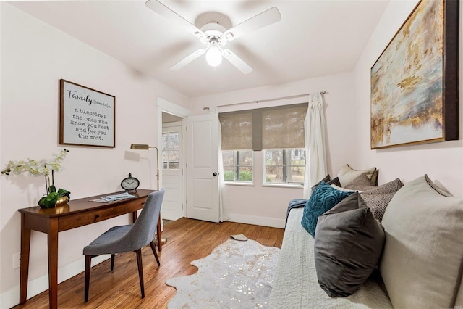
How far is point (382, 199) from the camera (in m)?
1.211
